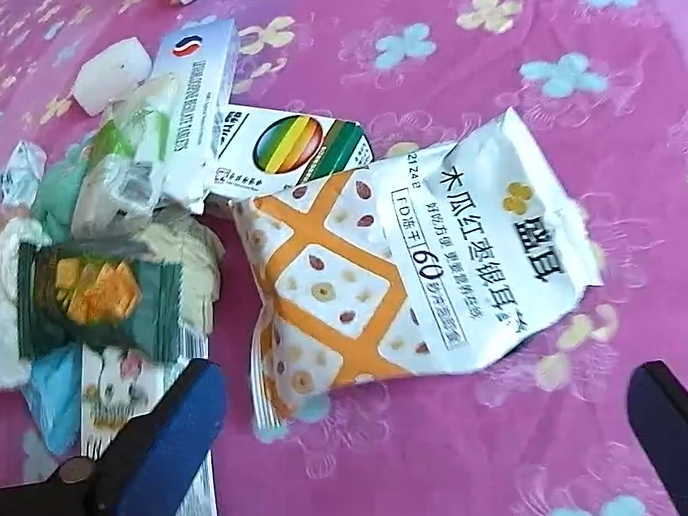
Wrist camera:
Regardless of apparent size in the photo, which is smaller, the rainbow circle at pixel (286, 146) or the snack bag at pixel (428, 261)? rainbow circle
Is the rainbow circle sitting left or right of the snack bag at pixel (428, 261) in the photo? left
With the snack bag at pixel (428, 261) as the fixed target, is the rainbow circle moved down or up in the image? down
